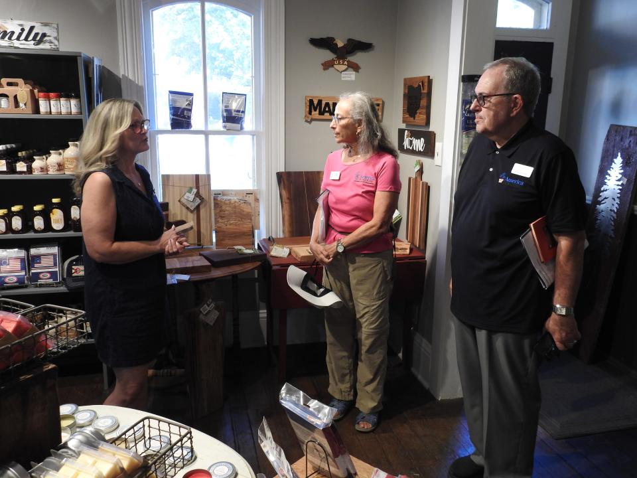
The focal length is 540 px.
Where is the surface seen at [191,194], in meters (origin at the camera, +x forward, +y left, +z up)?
(3.39, 0.80, 0.28)

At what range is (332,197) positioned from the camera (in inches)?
106

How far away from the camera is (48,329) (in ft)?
3.37

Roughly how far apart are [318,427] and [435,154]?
2062mm

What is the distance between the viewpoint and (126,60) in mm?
3168

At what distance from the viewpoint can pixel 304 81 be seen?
3.46 m

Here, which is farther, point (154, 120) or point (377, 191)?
point (154, 120)

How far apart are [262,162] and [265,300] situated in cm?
93

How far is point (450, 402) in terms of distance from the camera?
119 inches

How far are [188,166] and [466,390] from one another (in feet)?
7.29

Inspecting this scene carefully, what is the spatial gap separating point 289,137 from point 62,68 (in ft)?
4.56

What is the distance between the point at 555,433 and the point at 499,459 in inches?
31.2

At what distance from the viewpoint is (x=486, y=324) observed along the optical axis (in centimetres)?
200

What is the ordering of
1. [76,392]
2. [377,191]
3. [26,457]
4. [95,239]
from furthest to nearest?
[76,392]
[377,191]
[95,239]
[26,457]

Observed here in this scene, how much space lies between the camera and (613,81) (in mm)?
3266

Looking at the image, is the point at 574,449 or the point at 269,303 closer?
the point at 574,449

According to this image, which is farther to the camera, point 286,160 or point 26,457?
point 286,160

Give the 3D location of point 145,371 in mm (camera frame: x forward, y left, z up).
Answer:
(2090, 669, -512)

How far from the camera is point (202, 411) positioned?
9.34 ft

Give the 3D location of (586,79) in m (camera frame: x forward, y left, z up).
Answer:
(3.41, -1.70, 1.01)

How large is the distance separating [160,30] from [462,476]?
2941 mm

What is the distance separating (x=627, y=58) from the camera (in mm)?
3186

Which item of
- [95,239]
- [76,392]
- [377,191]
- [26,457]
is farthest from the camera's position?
[76,392]
